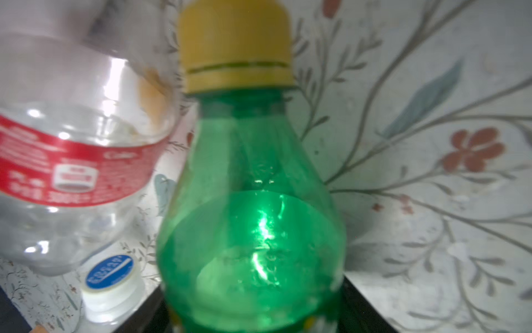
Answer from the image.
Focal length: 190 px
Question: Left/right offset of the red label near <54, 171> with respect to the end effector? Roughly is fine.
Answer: My estimate is 61 millimeters left.

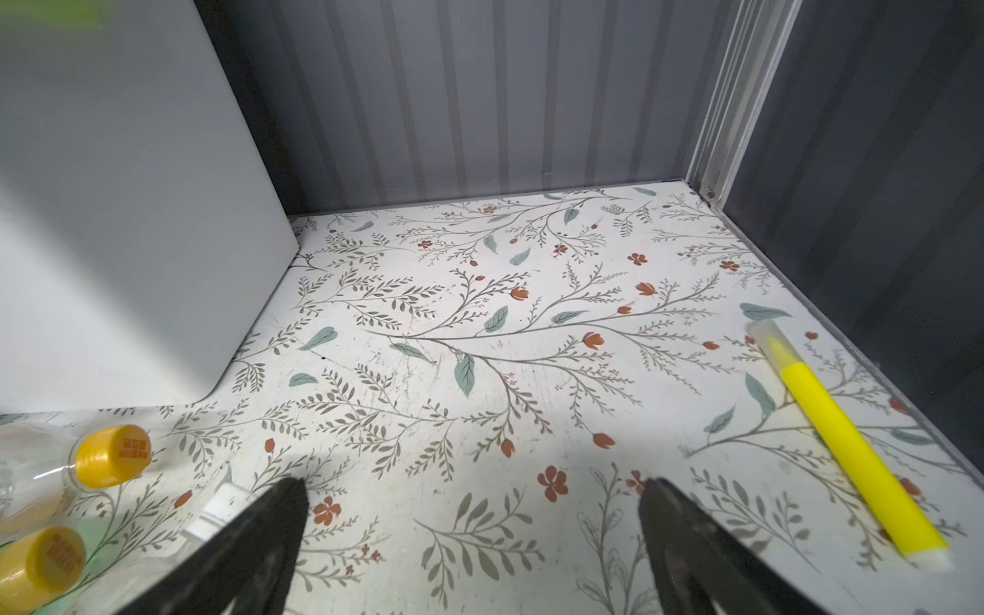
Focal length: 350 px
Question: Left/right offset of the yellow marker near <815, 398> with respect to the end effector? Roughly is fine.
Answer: My estimate is 198 millimeters right.

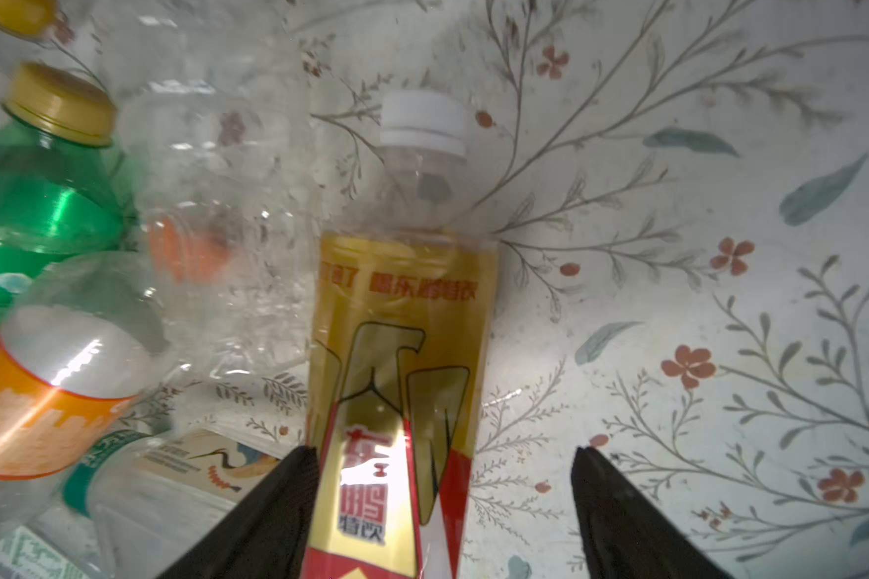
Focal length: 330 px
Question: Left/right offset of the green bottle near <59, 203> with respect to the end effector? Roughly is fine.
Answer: My estimate is 188 millimeters left.

